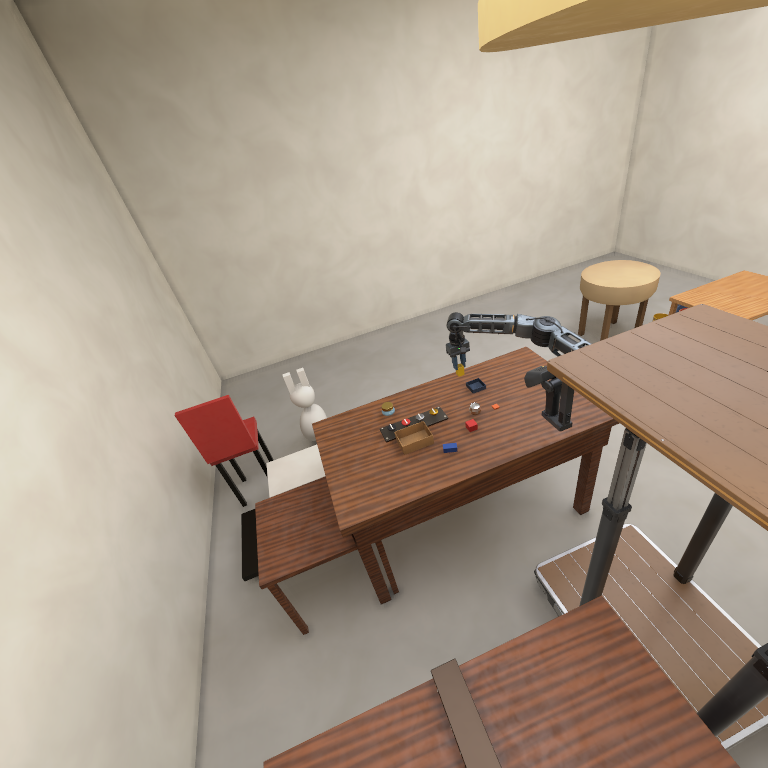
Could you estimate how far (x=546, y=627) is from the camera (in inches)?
40.20

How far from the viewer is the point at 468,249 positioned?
4217 mm

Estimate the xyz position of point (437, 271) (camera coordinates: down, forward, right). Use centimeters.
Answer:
(-126.6, 423.7, 60.2)

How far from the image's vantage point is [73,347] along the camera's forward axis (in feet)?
5.700

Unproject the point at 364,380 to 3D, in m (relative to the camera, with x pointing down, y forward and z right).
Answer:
(-0.033, 3.591, -0.186)

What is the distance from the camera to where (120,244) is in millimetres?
2686

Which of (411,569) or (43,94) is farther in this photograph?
(43,94)

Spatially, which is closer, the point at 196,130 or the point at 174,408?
the point at 174,408

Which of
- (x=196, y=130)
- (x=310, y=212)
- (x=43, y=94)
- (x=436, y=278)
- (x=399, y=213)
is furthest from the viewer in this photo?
(x=436, y=278)

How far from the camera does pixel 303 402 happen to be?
8.819 feet

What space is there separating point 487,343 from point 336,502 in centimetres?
260.9

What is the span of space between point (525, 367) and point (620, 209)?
151.60 inches

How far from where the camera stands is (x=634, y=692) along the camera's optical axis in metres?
0.885

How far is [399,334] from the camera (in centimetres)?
418.3

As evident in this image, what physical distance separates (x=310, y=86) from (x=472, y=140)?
156.9cm

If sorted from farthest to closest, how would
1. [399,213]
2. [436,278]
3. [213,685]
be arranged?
1. [436,278]
2. [399,213]
3. [213,685]

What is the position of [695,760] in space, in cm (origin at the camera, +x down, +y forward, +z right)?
(78.4, 78.4, 64.9)

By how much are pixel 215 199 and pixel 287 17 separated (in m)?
1.421

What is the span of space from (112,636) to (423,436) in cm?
141.4

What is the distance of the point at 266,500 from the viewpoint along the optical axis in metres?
1.915

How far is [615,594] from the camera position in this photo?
1650 millimetres

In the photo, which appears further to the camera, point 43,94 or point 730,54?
point 730,54

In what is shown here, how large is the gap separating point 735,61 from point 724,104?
293 mm
